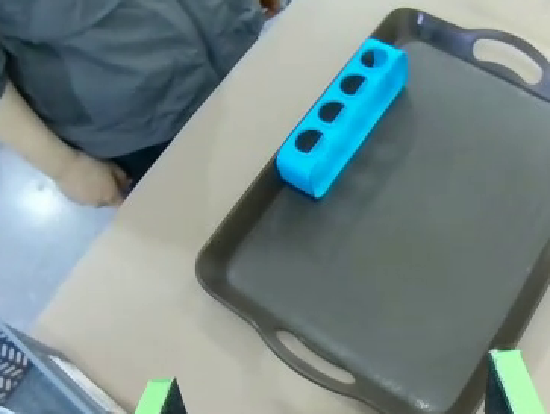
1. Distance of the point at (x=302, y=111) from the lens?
59.5 centimetres
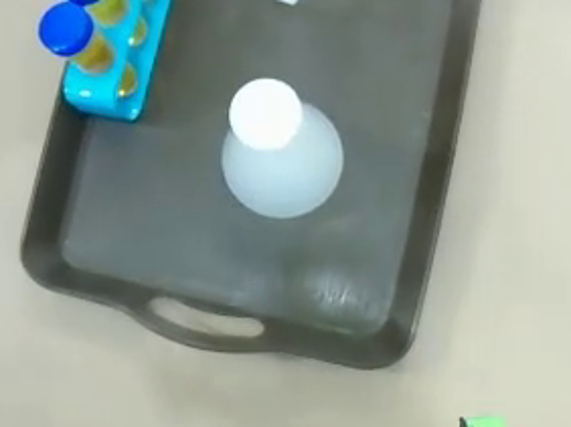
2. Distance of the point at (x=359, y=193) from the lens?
52.1 centimetres
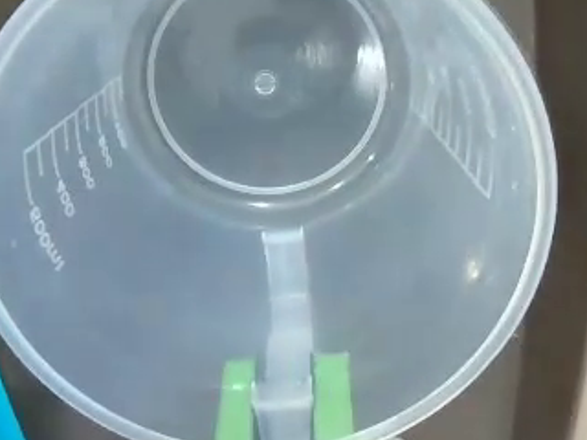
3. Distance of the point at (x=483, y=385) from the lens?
27.2 centimetres
